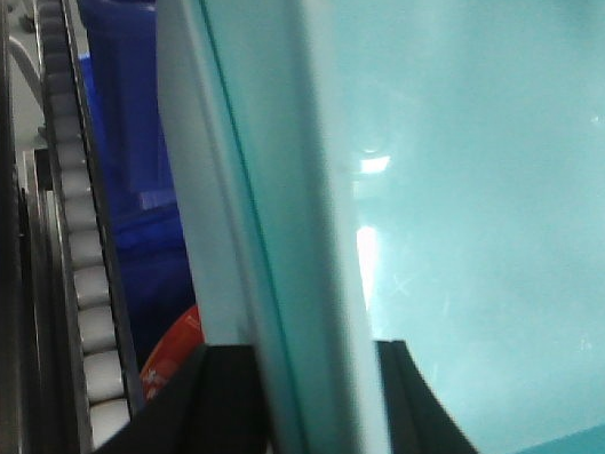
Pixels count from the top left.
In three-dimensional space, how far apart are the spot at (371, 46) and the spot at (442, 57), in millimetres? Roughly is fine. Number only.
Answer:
27
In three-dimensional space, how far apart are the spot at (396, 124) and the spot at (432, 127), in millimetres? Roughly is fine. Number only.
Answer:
14
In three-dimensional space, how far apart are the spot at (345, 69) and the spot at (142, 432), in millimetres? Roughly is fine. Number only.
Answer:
143
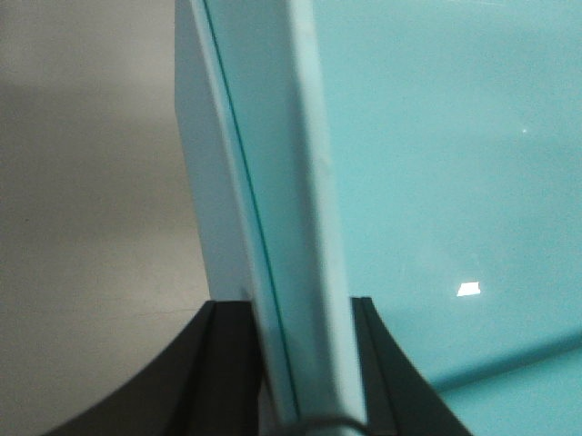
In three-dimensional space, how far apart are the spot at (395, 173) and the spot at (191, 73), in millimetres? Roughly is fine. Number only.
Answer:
86
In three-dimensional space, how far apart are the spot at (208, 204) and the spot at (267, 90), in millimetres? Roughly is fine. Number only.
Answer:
71
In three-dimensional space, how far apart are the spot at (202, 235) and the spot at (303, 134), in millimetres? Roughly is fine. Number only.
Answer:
133
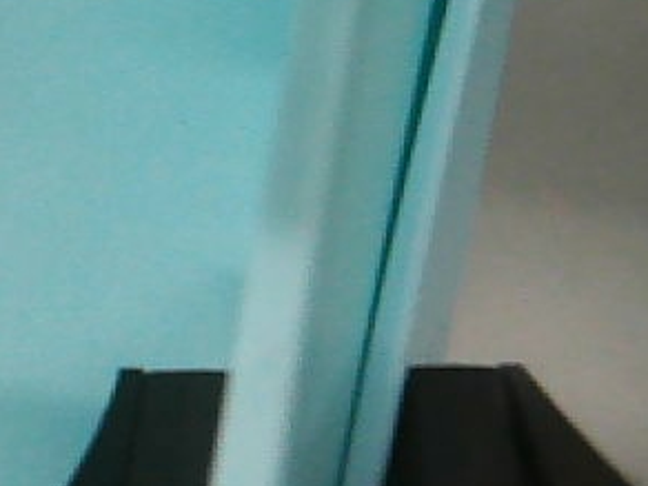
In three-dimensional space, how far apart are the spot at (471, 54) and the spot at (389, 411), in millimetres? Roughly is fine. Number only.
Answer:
38
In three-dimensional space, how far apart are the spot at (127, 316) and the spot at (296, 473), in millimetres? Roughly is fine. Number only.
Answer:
107
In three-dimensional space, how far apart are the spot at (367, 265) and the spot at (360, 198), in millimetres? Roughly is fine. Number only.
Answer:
10
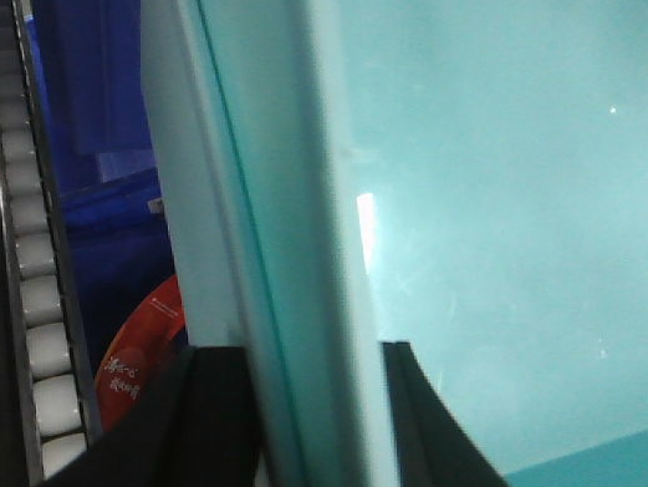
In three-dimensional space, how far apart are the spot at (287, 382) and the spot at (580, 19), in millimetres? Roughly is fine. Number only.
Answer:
184
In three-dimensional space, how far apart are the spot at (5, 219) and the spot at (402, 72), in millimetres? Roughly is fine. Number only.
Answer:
333
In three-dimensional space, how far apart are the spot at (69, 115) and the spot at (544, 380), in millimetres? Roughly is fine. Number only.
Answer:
449
